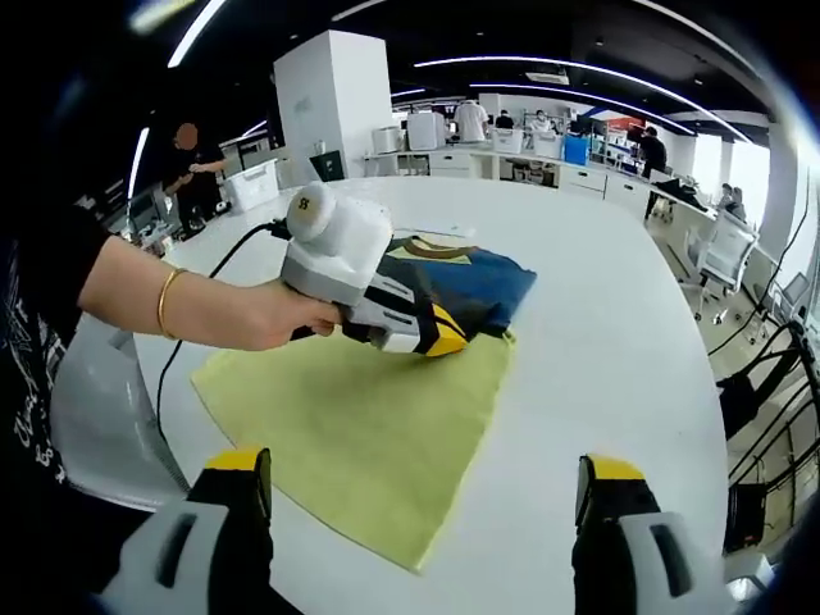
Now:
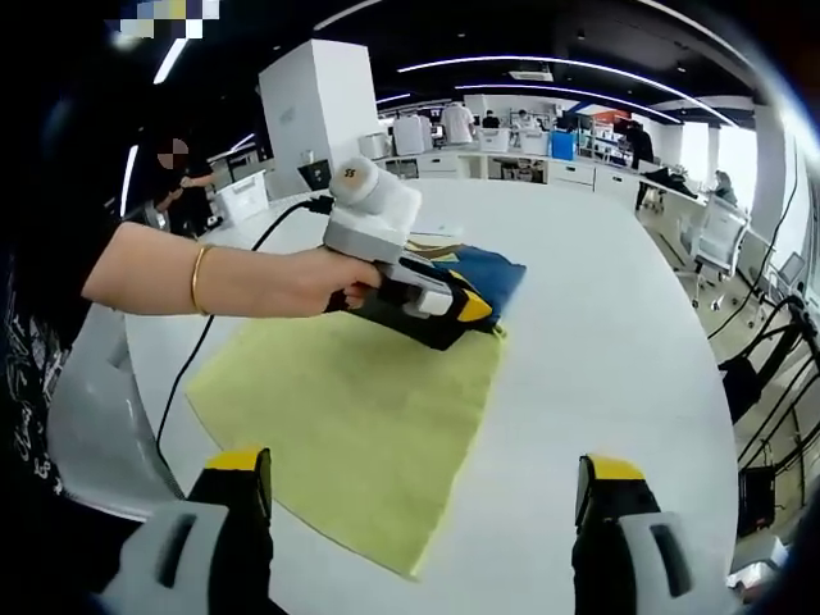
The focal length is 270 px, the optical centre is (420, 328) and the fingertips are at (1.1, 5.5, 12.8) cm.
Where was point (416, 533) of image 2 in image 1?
[421, 529]
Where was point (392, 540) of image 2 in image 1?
[398, 535]
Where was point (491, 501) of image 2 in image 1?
[495, 501]
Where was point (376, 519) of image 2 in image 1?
[382, 515]
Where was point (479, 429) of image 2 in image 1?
[487, 432]
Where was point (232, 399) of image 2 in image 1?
[239, 389]
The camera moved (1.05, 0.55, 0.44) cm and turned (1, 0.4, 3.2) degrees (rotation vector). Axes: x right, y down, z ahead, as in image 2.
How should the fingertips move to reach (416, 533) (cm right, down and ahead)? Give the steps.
Match in image 1: (421, 529)
Lens distortion: too large to triangulate
Estimated depth ≈ 14.3 cm
Right of the camera ≈ -0.3 cm
Down from the camera ≈ 13.7 cm
From the fingertips = (right, down, depth) − fingertips = (-0.3, 13.7, 14.3) − (1.1, 5.5, 12.8) = (-1.4, 8.2, 1.5) cm
Would the fingertips close on that exact spot? no
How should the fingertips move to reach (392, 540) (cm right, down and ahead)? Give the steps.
Match in image 1: (398, 535)
Lens distortion: too large to triangulate
Estimated depth ≈ 14.0 cm
Right of the camera ≈ -1.9 cm
Down from the camera ≈ 14.2 cm
From the fingertips = (right, down, depth) − fingertips = (-1.9, 14.2, 14.0) − (1.1, 5.5, 12.8) = (-3.0, 8.7, 1.2) cm
Would the fingertips close on that exact spot? no
